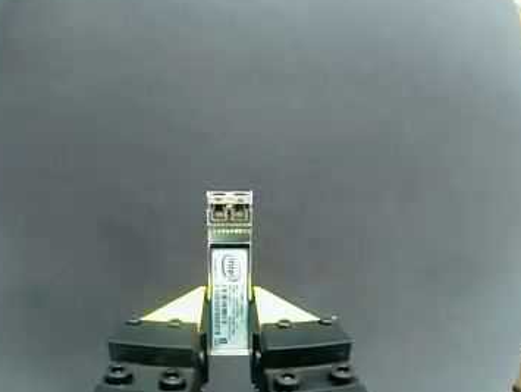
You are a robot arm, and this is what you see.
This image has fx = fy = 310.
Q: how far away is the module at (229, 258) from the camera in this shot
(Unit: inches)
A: about 3.9 inches
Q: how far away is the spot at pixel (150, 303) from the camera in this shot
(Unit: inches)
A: about 4.9 inches
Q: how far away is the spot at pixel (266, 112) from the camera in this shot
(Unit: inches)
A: about 5.3 inches
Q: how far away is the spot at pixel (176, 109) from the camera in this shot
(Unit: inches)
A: about 5.1 inches
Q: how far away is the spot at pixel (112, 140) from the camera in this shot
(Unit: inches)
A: about 4.9 inches
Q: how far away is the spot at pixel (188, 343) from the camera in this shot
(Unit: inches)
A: about 3.0 inches
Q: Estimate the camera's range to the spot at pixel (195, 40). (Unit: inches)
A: about 5.2 inches
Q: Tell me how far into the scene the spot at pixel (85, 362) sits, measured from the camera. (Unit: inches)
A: about 4.6 inches
